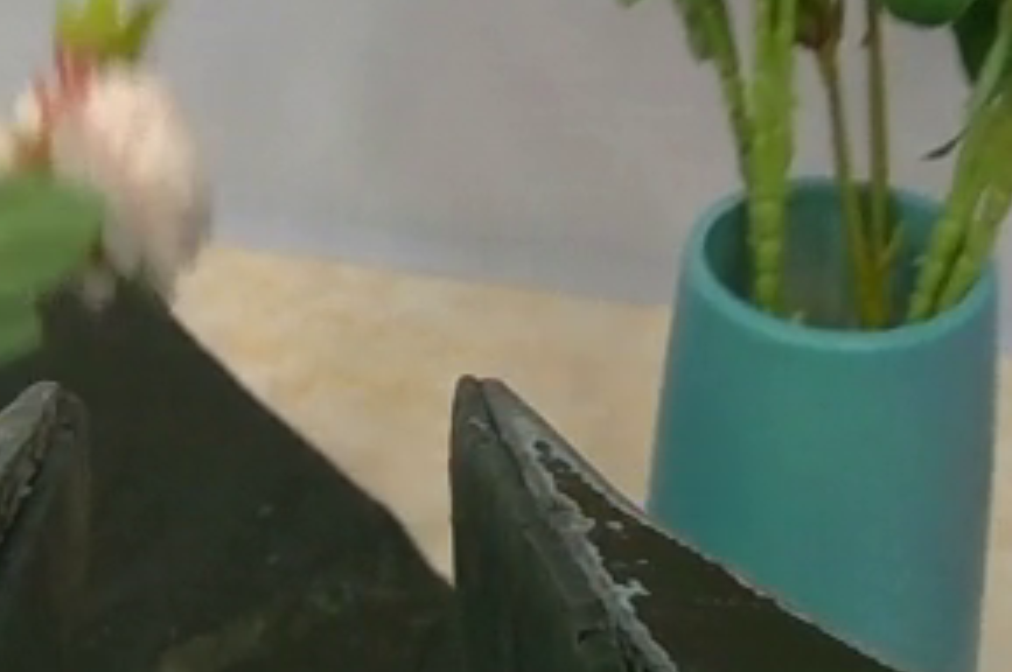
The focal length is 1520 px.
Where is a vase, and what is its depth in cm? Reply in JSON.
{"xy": [828, 428], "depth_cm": 34.0}
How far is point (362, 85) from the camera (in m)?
0.71
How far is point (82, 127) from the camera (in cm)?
45.2
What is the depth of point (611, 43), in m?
0.65
